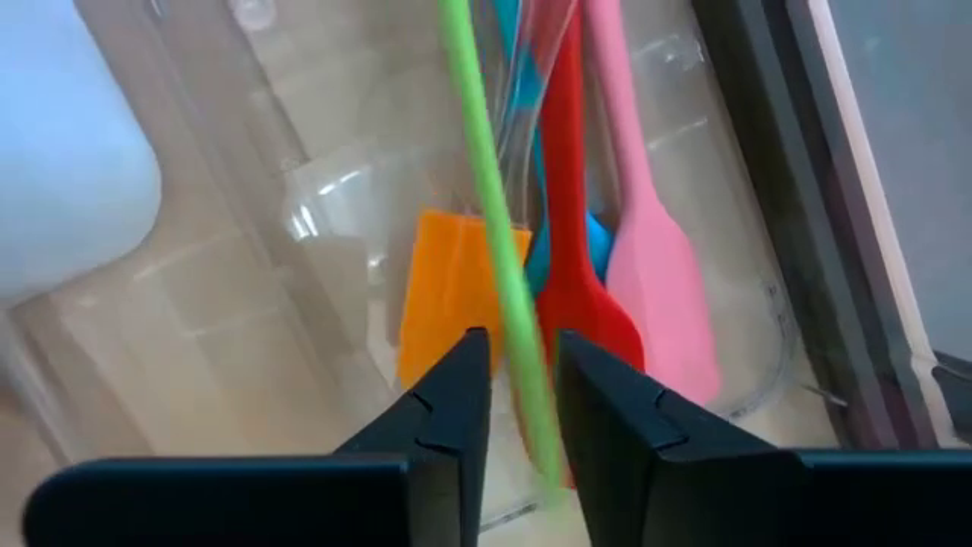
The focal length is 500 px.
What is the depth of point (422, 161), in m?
0.151
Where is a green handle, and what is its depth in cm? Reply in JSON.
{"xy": [494, 228], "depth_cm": 13.6}
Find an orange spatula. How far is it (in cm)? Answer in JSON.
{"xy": [441, 310], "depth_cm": 14.3}
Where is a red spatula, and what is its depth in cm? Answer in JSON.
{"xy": [577, 289], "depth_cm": 14.1}
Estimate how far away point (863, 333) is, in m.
0.157
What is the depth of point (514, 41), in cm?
13.6
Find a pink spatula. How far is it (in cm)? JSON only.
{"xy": [653, 274], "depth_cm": 15.0}
